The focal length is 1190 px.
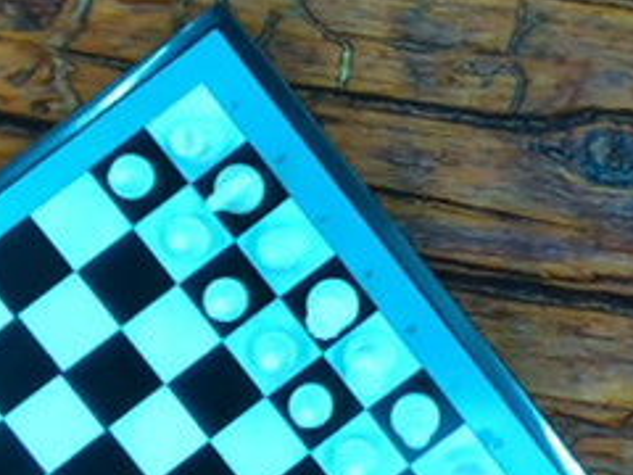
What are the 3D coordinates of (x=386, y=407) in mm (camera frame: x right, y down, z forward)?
(22, 54, 376)

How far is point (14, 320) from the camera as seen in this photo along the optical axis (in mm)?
383

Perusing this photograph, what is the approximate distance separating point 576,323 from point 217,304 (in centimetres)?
11.6

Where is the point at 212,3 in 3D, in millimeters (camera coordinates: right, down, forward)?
(-33, -75, 386)

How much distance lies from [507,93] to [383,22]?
46 millimetres

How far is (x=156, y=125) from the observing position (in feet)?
1.228

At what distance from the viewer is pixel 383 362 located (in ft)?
1.226

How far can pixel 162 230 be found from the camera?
37.6 centimetres

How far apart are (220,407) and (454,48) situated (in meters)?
0.136

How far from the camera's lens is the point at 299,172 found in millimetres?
372

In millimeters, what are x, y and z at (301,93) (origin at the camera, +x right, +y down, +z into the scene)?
(-5, -47, 386)

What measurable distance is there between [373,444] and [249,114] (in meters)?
0.111

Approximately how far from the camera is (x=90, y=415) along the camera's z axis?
0.384 meters

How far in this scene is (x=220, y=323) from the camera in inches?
14.87

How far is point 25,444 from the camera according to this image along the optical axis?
15.20 inches

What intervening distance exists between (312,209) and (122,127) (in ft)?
0.210

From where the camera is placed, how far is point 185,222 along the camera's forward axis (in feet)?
1.224

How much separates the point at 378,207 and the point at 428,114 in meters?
0.036
